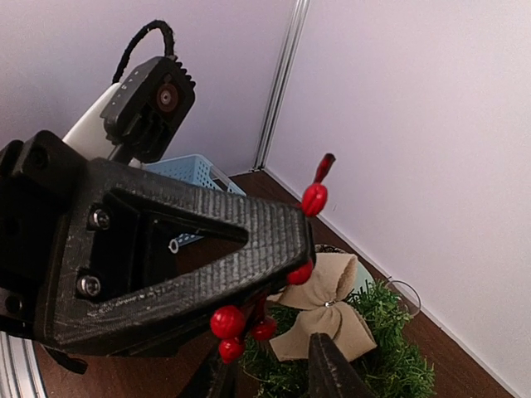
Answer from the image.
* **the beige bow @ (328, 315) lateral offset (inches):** right by 1.7
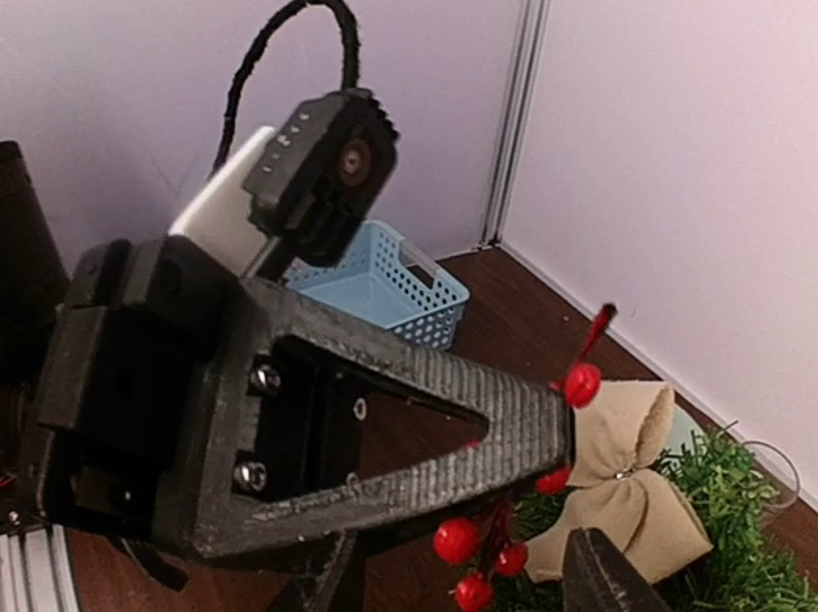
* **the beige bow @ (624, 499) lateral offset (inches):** right by 2.6
